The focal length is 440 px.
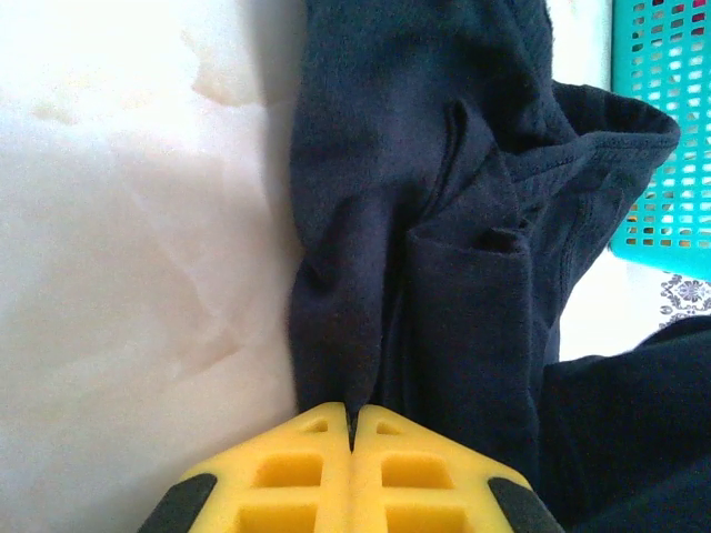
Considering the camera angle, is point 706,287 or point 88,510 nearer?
point 88,510

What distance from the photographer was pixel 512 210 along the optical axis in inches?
4.14

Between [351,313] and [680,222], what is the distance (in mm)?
410

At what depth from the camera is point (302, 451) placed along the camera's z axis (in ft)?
0.235

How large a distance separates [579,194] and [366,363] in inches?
4.35

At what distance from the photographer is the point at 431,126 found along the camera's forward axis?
0.095 m

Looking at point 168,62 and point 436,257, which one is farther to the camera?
point 436,257

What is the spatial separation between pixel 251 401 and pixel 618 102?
0.183 metres

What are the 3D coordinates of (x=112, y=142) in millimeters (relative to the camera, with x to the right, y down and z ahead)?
(-33, -18, 61)

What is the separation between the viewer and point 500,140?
0.392 feet

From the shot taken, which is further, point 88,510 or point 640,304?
point 640,304

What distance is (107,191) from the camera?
0.060 m

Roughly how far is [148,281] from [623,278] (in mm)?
596

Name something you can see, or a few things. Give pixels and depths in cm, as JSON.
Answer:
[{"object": "navy cloth", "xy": [444, 255], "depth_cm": 9.3}]

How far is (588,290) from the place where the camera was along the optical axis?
0.352 meters

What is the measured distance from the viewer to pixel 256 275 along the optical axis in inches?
3.23

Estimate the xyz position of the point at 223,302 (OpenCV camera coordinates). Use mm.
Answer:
(-22, 6, 77)

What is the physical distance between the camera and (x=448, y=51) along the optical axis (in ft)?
0.307
